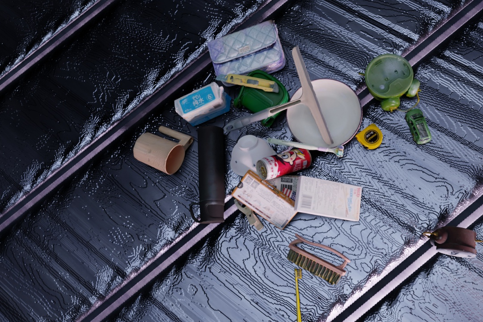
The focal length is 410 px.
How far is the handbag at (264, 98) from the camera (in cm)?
107.0
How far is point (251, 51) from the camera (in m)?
1.067
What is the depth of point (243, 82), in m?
1.040
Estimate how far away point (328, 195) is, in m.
0.960
